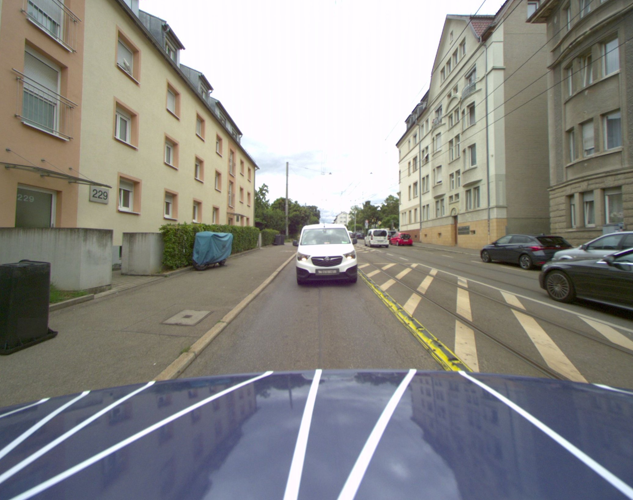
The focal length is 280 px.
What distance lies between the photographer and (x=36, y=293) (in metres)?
3.53

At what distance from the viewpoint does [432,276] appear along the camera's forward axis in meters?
10.4

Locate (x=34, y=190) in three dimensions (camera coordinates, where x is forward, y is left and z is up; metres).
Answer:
(7.12, 7.22, 1.55)

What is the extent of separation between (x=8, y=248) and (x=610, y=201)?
19950 millimetres

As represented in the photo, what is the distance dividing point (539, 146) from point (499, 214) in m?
5.55

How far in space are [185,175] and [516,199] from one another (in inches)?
830

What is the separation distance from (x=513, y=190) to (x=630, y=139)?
813 centimetres

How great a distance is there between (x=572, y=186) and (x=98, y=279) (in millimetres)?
18516

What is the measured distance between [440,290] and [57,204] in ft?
36.2

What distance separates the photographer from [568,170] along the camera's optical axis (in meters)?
13.3

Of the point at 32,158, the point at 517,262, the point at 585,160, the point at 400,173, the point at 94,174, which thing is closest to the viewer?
the point at 32,158

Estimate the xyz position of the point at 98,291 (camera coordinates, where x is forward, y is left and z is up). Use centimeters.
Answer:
(612, 469, -88)

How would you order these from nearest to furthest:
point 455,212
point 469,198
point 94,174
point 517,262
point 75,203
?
point 75,203
point 94,174
point 517,262
point 469,198
point 455,212

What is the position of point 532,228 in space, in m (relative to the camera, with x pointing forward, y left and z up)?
(18.71, -14.71, 1.47)

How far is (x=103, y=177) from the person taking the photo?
934 cm

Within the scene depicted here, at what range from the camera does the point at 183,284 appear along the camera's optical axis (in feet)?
26.6

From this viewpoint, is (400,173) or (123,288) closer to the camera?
(123,288)

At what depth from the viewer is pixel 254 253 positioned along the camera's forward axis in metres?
17.9

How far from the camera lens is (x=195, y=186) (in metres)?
16.1

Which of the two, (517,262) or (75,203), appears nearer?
(75,203)

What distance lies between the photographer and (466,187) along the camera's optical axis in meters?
22.3

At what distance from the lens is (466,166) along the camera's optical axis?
22277 millimetres

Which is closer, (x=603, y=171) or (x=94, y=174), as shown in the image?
(x=94, y=174)
